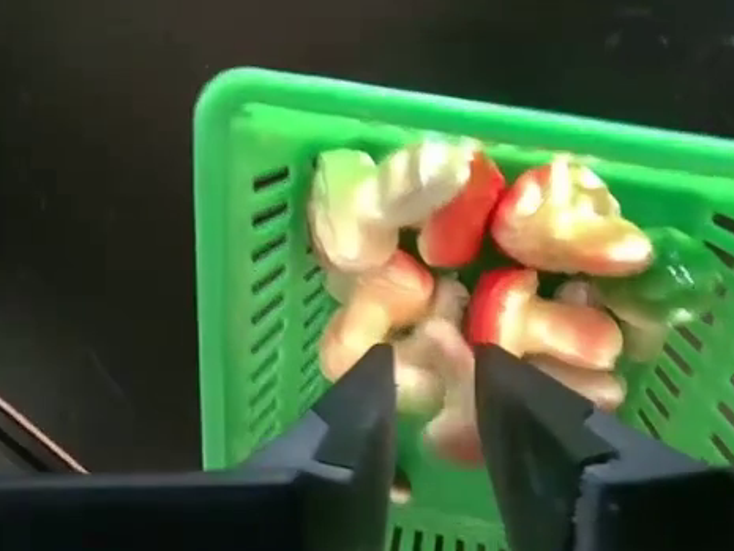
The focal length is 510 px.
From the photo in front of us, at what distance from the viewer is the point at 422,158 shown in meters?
0.104

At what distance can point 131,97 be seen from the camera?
0.143 meters

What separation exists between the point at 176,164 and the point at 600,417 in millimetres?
127

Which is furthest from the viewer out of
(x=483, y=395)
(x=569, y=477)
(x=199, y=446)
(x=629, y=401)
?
(x=199, y=446)

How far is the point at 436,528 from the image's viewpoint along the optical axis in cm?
16.9

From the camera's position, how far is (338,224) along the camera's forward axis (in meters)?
0.115

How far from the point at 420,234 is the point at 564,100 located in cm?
4.7

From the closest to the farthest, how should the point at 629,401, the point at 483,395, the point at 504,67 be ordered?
the point at 483,395 → the point at 504,67 → the point at 629,401

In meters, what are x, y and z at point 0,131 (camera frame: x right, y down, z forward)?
(-0.107, -0.042, 0.155)

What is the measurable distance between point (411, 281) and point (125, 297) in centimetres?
9.9

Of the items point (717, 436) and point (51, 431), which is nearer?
point (717, 436)

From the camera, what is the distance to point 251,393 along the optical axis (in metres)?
0.115

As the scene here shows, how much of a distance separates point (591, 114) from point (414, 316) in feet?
0.215

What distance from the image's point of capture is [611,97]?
0.389ft

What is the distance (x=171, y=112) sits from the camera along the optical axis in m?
0.142

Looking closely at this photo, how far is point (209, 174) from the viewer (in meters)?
0.085

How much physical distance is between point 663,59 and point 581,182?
0.114 ft

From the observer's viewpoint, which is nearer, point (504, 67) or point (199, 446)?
point (504, 67)

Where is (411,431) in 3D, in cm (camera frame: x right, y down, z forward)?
(1.4, 4.9, 16.0)

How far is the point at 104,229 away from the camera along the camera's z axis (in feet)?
0.529

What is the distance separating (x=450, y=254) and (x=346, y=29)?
6.0 cm

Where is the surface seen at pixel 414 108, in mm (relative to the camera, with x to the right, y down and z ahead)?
(7, -23, 71)

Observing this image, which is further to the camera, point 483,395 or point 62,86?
point 62,86
